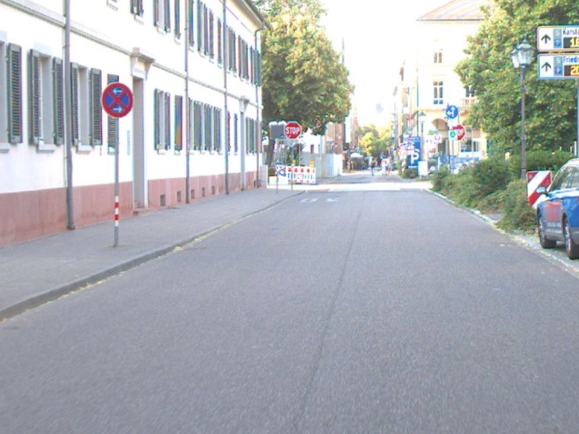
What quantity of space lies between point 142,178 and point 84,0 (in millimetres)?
8340

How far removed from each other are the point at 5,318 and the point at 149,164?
23183 mm

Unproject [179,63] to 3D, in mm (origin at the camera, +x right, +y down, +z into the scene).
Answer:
(-3433, -4592, 41925)

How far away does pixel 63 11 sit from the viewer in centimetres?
2686

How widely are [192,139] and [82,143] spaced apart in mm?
16524

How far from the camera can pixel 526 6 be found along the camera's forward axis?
5874cm

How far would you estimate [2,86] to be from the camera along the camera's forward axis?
23019 mm

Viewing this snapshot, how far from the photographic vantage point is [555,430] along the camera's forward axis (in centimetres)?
743

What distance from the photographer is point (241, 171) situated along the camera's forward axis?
6024cm

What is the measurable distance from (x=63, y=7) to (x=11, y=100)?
13.8 ft

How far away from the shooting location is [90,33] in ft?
95.5

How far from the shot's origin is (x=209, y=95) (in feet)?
163

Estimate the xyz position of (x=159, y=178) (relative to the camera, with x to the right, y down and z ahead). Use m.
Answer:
(-3.64, -1.05, 37.98)

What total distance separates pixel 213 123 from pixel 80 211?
2366 cm

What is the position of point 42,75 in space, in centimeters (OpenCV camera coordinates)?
(-474, -261, 2607)

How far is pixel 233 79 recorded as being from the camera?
190 ft

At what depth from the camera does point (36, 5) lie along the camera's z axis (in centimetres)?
2459
